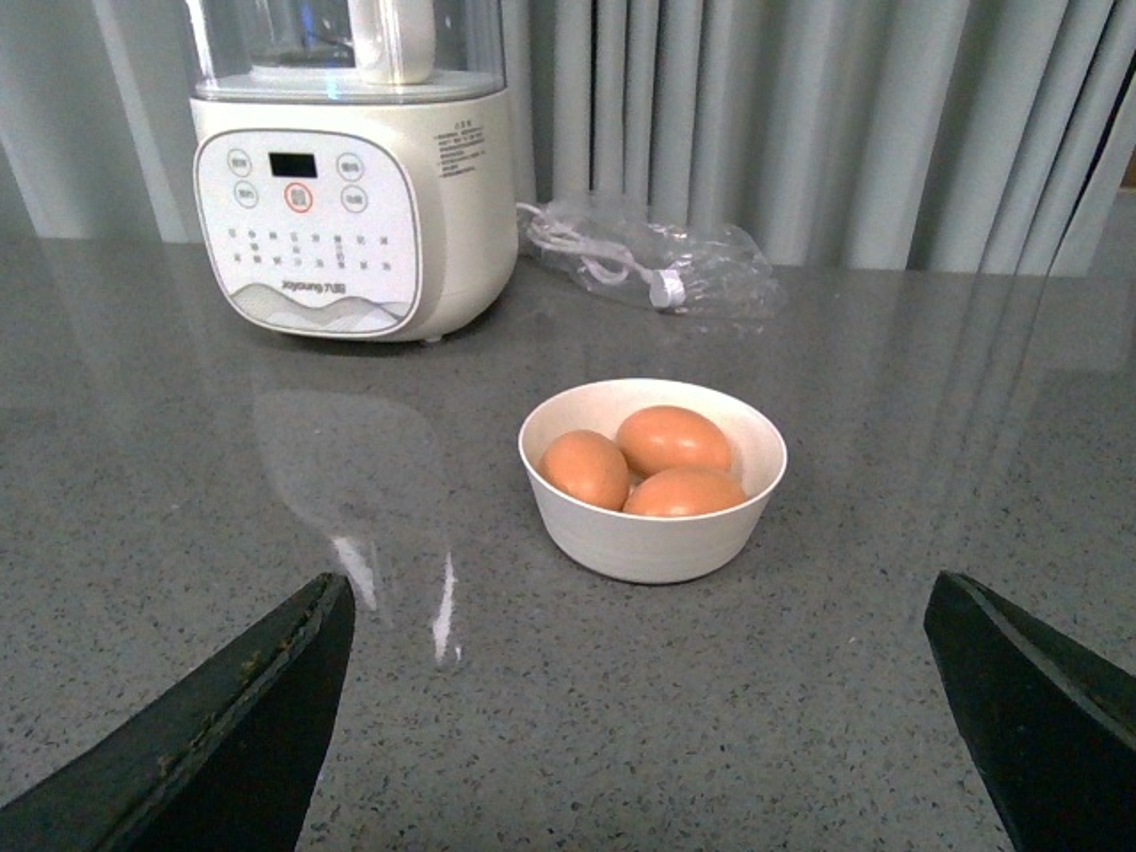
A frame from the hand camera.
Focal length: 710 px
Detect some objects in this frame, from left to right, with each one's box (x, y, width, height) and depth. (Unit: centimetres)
white power cable: [517, 202, 140, 84], 64.7 cm
white bowl: [518, 378, 270, 206], 28.6 cm
clear plastic bag: [518, 193, 265, 128], 64.7 cm
brown egg: [538, 430, 92, 81], 30.9 cm
brown egg: [616, 405, 117, 72], 33.6 cm
brown egg: [623, 465, 124, 52], 28.9 cm

